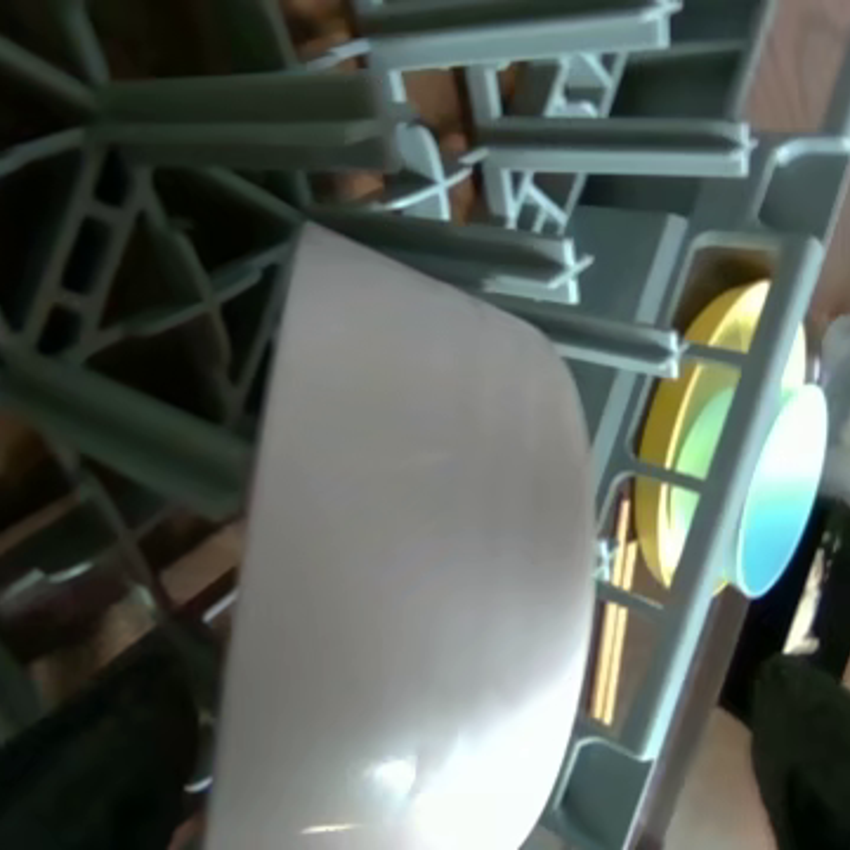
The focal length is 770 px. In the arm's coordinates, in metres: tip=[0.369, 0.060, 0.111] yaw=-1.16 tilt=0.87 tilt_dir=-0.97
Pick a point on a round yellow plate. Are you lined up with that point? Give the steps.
Round yellow plate: pixel (723, 327)
Spot straight below the gripper: (456, 698)
Error right in the image ≈ 0.311 m
Error up in the image ≈ -0.007 m, after correcting for the viewing angle (in raw pixels, the point is above the landing spot)
Image right, in the arm's axes = (cos(yaw), sin(yaw)) = (cos(-1.16), sin(-1.16)) = (0.399, -0.917)
Image up, in the arm's axes = (-sin(yaw), cos(yaw)) = (0.917, 0.399)
Move = error right × image right + error up × image up = 0.311 × (0.399, -0.917) + (-0.007) × (0.917, 0.399) = (0.118, -0.288) m
Target = tip + move = (0.369, 0.060) + (0.118, -0.288) = (0.487, -0.228) m
Distance to move = √(0.118² + (-0.288)²) = 0.311 m
Lined up (within 0.02 m)? 0.311 ≥ 0.02, so no
